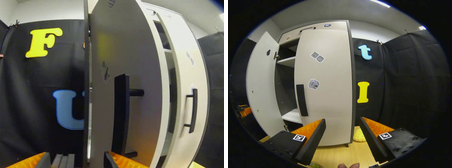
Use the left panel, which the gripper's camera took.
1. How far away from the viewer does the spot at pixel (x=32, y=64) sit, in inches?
Depth: 29.0 inches.
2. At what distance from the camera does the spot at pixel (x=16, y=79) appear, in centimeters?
I'd say 64.7 centimeters.
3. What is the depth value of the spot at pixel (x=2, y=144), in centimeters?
44.8 centimeters.
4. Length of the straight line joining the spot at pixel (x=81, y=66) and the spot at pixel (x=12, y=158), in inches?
Just about 38.1 inches.
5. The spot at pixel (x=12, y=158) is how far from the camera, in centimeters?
Close to 45.3 centimeters.
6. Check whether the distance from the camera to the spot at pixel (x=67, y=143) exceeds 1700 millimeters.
No
